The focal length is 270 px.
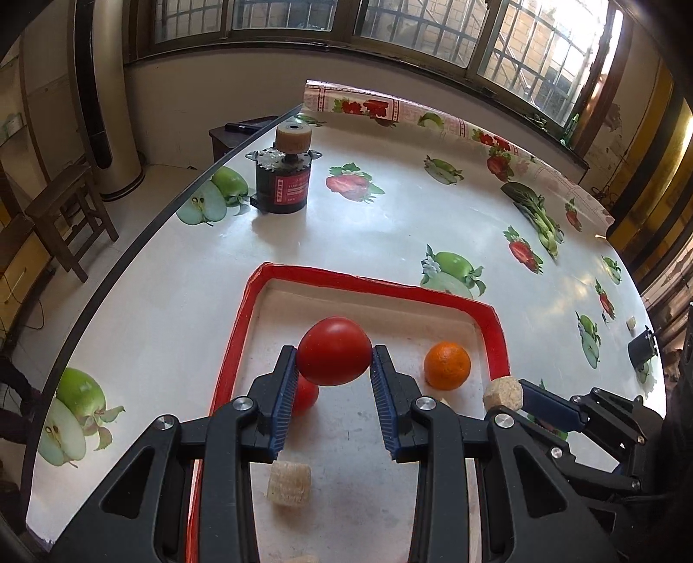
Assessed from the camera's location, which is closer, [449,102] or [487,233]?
[487,233]

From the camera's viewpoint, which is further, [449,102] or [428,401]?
[449,102]

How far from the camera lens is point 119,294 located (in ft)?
0.551

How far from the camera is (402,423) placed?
73 millimetres

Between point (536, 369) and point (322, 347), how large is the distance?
0.248 m

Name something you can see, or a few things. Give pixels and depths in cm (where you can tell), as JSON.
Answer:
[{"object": "cork lid", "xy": [294, 139], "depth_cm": 21.5}, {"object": "chair", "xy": [58, 192]}, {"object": "large red tomato", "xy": [335, 356], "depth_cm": 10.9}, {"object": "tablecloth", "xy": [390, 225], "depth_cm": 29.1}, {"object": "red-rimmed tray", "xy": [368, 284], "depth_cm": 20.2}]

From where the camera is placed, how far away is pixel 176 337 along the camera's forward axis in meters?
0.176

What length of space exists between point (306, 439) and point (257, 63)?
4.817ft

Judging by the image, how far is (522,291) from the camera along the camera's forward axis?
27.0 centimetres

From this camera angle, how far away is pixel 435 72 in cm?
83.6

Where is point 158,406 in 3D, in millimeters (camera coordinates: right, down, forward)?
(-122, 86, 144)

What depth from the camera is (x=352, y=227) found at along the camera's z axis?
278mm

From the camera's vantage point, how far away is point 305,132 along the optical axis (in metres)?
0.214

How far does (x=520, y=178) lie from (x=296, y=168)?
51.4cm

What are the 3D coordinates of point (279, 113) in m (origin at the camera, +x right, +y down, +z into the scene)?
(-0.273, -0.877, 1.148)

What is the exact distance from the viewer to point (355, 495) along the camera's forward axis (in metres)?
0.133

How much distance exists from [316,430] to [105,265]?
1469mm

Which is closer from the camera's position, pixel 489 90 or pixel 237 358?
pixel 237 358
